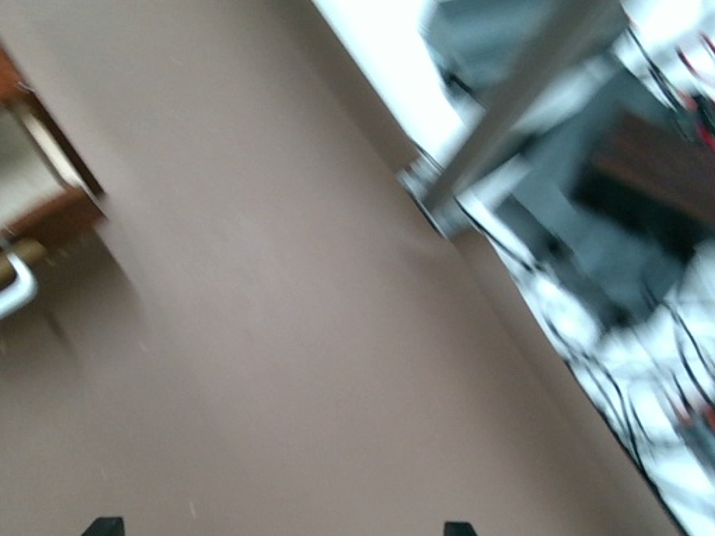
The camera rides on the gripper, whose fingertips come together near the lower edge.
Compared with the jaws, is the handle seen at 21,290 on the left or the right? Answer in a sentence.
The lateral correction needed for the handle seen at 21,290 is to the left.
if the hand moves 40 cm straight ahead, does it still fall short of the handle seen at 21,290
nope
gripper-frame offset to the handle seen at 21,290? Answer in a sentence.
It's 24.8 cm left, 6.6 cm up and 31.1 cm forward in the gripper's frame.
